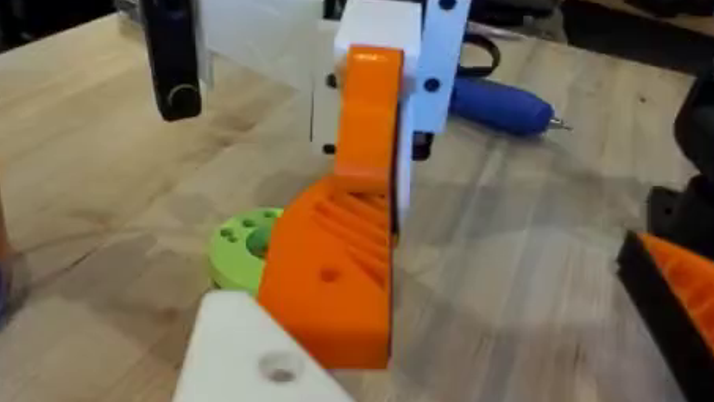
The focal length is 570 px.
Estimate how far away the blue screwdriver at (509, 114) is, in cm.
59.4
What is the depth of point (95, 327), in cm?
35.6
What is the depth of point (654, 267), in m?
0.152
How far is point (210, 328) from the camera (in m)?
0.113
